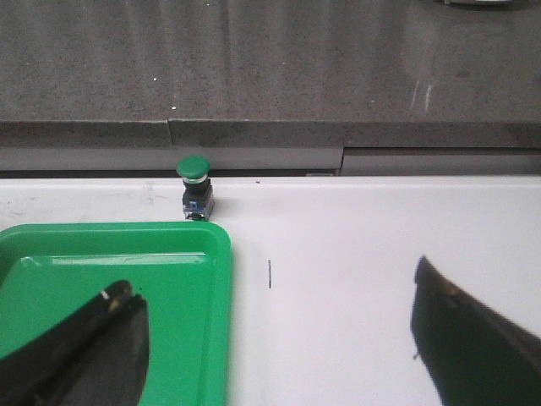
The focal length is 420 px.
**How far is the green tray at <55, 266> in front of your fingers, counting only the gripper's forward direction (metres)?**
0.304

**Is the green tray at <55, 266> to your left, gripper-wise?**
yes

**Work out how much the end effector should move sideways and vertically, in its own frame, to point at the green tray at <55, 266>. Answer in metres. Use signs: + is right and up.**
[-0.238, -0.165]

